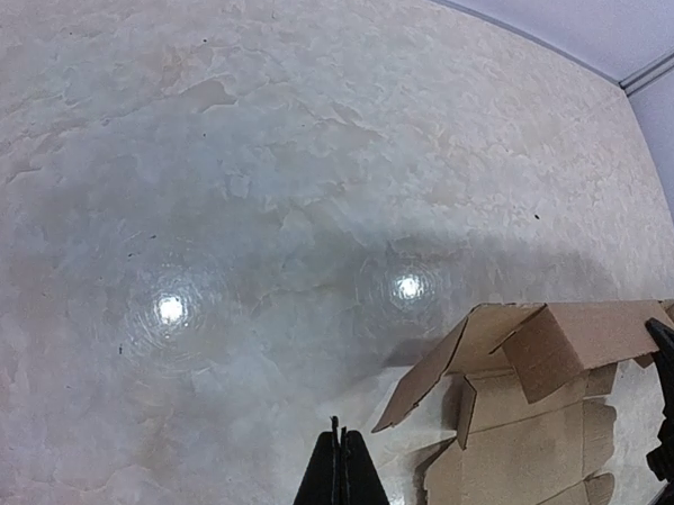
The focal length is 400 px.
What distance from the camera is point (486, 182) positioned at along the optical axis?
35.7 centimetres

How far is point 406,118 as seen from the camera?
13.34 inches

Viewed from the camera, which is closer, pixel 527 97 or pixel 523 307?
pixel 523 307

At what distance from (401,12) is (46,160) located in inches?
14.97

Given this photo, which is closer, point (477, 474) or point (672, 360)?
point (672, 360)

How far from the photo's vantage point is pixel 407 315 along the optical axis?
0.287 metres

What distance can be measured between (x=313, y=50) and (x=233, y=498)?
1.161 ft

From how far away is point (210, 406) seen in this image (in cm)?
22.0

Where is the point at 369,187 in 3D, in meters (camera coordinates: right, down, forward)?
(0.025, -0.050, 0.304)

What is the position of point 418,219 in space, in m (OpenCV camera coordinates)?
(0.065, -0.026, 0.313)

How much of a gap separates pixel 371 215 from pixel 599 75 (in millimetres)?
618

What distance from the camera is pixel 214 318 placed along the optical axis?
23.5 centimetres

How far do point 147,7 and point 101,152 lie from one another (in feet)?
0.493

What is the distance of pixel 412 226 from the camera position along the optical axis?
309mm

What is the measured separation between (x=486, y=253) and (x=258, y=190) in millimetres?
201

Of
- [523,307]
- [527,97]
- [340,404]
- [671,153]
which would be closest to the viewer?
[523,307]

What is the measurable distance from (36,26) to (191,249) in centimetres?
24.9

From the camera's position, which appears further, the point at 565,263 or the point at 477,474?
the point at 565,263

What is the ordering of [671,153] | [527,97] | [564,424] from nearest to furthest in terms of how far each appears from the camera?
[564,424]
[527,97]
[671,153]

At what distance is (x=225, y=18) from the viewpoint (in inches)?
11.72

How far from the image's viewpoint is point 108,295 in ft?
0.700

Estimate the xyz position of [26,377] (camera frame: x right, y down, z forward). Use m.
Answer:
(-0.186, 0.075, 0.179)

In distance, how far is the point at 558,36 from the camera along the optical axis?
0.529 meters
